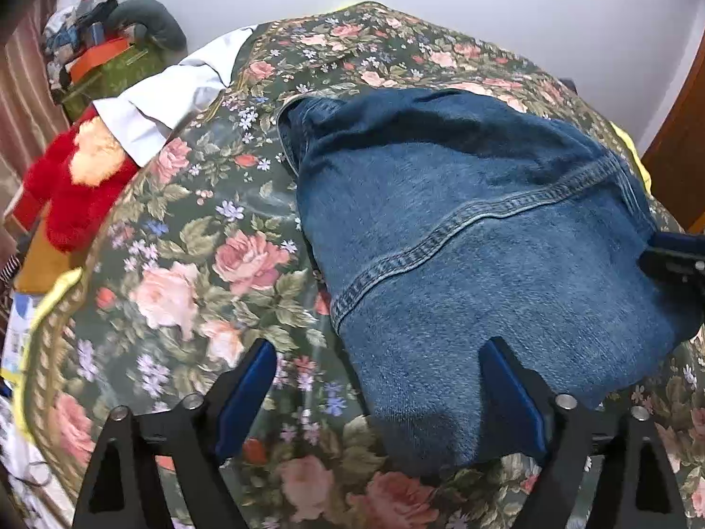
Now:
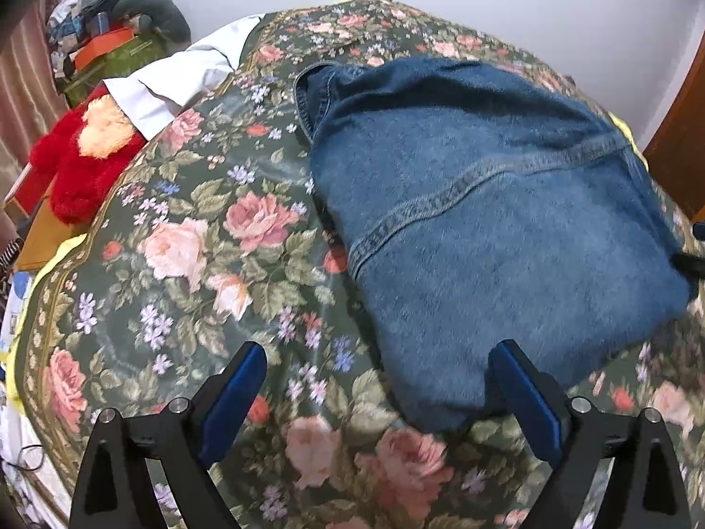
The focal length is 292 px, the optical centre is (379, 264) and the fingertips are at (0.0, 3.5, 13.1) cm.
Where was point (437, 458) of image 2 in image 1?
[423, 500]
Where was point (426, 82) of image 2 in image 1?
[401, 117]
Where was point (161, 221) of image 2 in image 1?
[151, 267]
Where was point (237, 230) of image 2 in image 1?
[227, 273]
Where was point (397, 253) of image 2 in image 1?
[370, 312]
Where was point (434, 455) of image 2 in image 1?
[421, 497]
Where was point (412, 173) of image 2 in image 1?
[387, 223]
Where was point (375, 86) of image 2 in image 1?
[349, 124]
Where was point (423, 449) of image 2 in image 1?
[410, 491]
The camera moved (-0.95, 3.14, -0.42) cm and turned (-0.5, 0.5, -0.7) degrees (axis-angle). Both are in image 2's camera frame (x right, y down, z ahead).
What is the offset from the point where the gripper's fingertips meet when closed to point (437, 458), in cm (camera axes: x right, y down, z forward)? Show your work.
Same point in image 1: (423, 500)
Lens distortion: too large to triangulate
Estimated depth ≈ 13.8 cm
Right of the camera ≈ 3.4 cm
Down from the camera ≈ 11.1 cm
Offset = (right, down, depth) - fingertips = (3.4, 11.1, 13.8) - (0.0, 3.5, 13.1) = (3.4, 7.6, 0.7) cm
Between the fingers? no
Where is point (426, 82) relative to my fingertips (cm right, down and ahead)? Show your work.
Same point in image 1: (401, 117)
Lens distortion: too large to triangulate
Estimated depth ≈ 17.1 cm
Right of the camera ≈ 3.3 cm
Down from the camera ≈ -12.5 cm
Offset = (right, down, depth) - fingertips = (3.3, -12.5, 17.1) - (0.0, 3.5, 13.1) = (3.3, -16.0, 4.0) cm
Between the fingers? no
